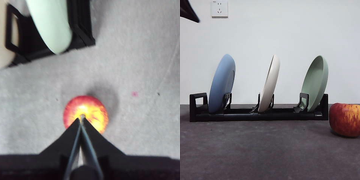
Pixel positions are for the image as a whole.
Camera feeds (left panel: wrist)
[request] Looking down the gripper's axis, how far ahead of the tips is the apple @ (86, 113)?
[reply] Estimated 4.7 inches.
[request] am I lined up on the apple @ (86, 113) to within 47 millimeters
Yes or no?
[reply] No
